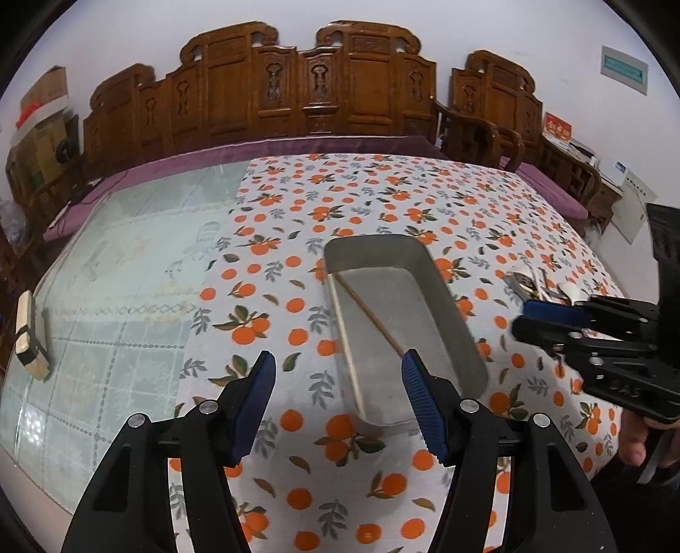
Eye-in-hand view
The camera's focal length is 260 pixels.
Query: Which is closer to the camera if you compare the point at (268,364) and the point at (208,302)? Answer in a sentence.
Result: Between the point at (268,364) and the point at (208,302), the one closer to the camera is the point at (268,364).
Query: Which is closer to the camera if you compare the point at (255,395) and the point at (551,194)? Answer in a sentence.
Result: Between the point at (255,395) and the point at (551,194), the one closer to the camera is the point at (255,395).
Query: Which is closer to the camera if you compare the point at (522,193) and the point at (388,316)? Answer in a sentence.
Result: Between the point at (522,193) and the point at (388,316), the one closer to the camera is the point at (388,316).
